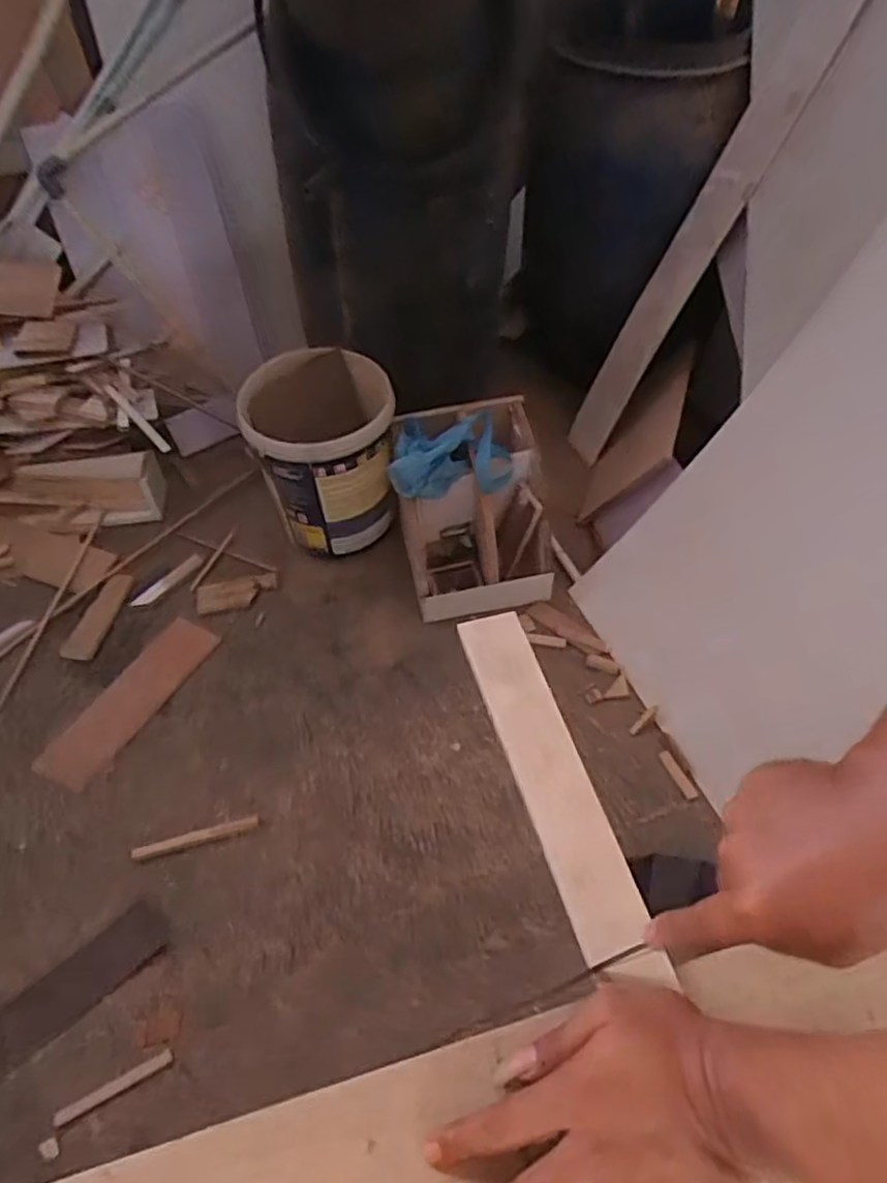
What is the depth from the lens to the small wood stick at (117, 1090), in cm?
101.0
